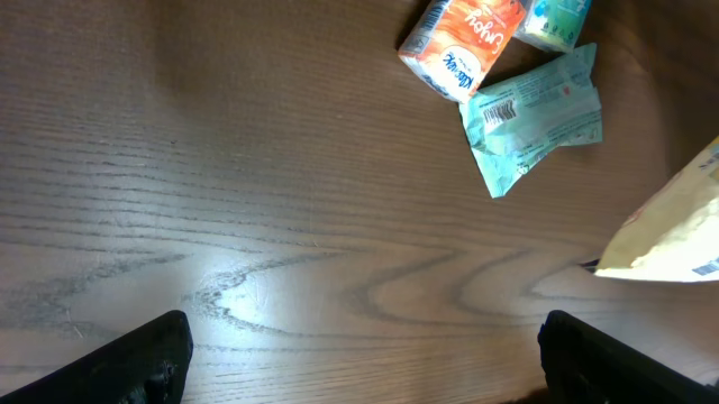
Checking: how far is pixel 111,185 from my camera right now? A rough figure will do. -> Close to 0.20 m.
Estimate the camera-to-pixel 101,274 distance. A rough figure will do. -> The camera is 0.21 m from pixel 101,274.
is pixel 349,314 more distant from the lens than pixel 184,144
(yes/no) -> Yes
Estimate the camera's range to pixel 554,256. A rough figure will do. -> Roughly 0.37 m.
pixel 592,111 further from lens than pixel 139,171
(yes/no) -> Yes
